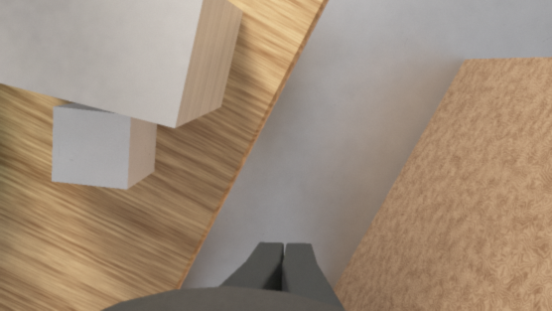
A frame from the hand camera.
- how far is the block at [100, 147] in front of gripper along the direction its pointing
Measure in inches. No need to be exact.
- 4in
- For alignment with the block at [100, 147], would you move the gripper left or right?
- Left
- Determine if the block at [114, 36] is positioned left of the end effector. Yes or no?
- Yes
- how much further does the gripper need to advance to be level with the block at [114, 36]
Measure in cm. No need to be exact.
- 4cm
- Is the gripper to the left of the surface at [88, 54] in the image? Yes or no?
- No
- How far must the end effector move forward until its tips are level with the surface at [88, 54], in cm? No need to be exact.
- 4cm
